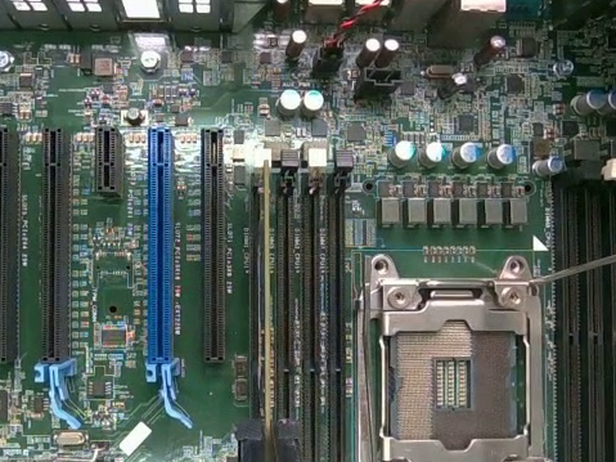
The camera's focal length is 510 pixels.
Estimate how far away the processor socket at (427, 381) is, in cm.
20.8
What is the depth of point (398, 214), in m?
0.201
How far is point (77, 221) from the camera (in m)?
0.201
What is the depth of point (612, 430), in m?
0.204
